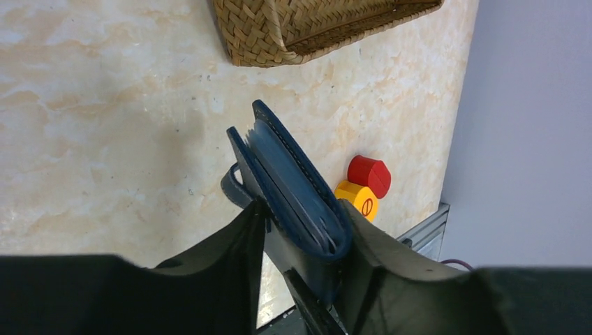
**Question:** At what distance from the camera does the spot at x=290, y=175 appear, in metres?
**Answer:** 0.130 m

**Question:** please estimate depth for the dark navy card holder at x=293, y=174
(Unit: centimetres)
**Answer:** 13.1 cm

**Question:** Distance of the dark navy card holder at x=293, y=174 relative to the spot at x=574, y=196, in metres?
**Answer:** 0.675 m

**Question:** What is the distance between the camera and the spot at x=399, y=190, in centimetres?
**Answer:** 50.8 cm

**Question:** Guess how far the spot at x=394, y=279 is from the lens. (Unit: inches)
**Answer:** 2.1 in

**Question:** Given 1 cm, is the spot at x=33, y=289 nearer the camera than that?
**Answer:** No

